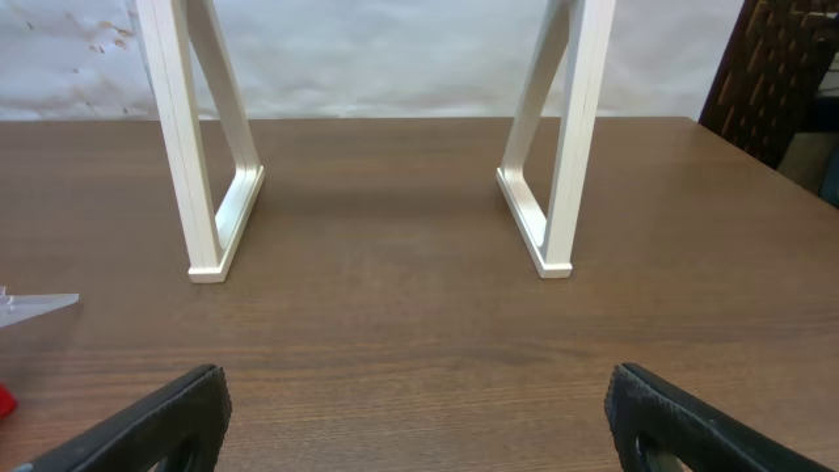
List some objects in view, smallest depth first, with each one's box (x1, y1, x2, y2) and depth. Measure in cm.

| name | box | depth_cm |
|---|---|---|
| white frame stand | [138, 0, 263, 283] | 26.6 |
| white frame stand | [497, 0, 615, 278] | 28.8 |
| dark brown woven basket | [700, 0, 839, 168] | 66.3 |

